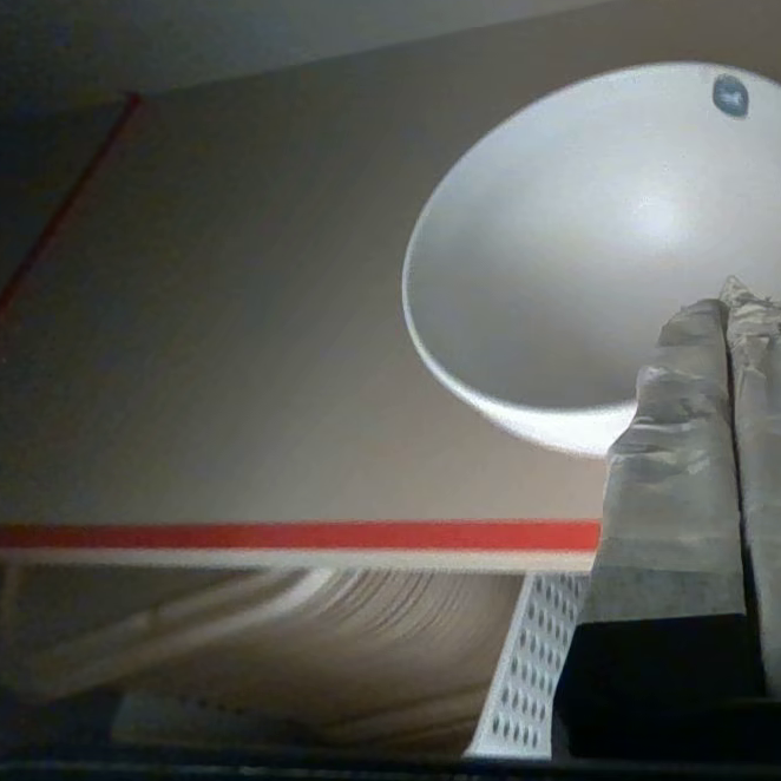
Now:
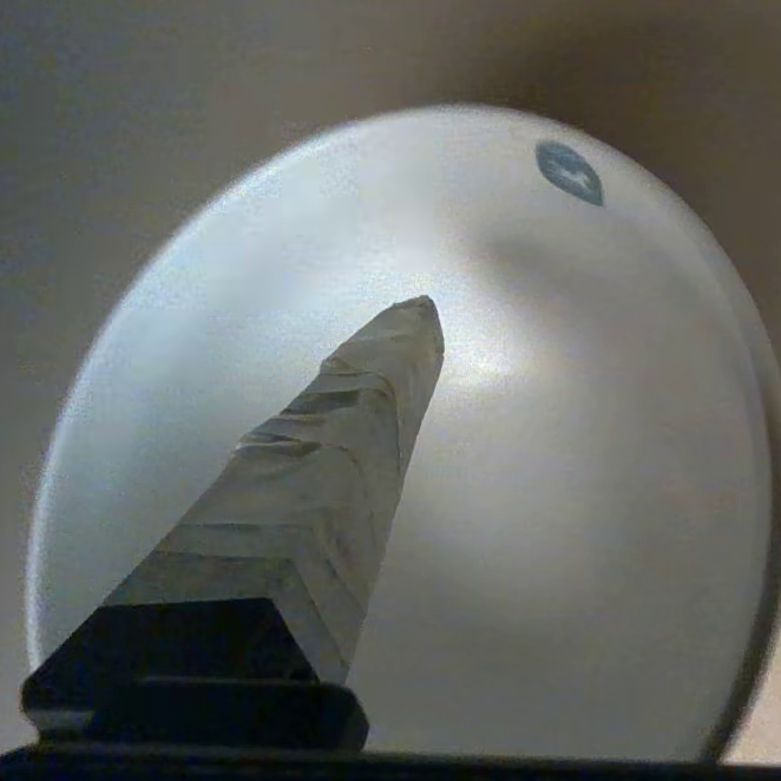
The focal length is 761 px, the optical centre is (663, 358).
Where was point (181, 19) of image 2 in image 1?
[429, 89]
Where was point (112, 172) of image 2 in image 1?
[372, 167]
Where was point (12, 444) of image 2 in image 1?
[282, 314]
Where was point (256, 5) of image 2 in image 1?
[482, 80]
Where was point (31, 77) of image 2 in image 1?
[320, 121]
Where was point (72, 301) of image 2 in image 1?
[336, 235]
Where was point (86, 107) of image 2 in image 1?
[358, 135]
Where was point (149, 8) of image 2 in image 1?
[407, 84]
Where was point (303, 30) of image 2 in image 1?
[513, 92]
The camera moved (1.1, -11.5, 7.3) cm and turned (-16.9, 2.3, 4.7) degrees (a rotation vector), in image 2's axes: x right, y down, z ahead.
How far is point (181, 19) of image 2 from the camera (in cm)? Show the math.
In image 1: (429, 89)
Lens distortion: small
Without the rotation = (429, 89) rotated by (16.9, -2.3, -4.7) degrees = (317, -182)
Disparity in y = -182 - 19 = -201 px
Pixels from centre = -182 - 358 = -540 px
Depth = (focal length × move down - pixels from centre × move ahead) / disparity = (761 × (-11.5) - (-540) × 7.3) / (-201) = (-8751.5 - (-3942)) / (-201) = -4809.5 / (-201) = 23.9 cm
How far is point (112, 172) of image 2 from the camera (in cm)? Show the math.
In image 1: (372, 167)
Lens distortion: small
Without the rotation = (372, 167) rotated by (16.9, -2.3, -4.7) degrees = (269, -74)
Disparity in y = -74 - 172 = -246 px
Pixels from centre = -74 - 358 = -432 px
Depth = (focal length × move down - pixels from centre × move ahead) / disparity = (761 × (-11.5) - (-432) × 7.3) / (-246) = (-8751.5 - (-3153.6)) / (-246) = -5597.9 / (-246) = 22.8 cm
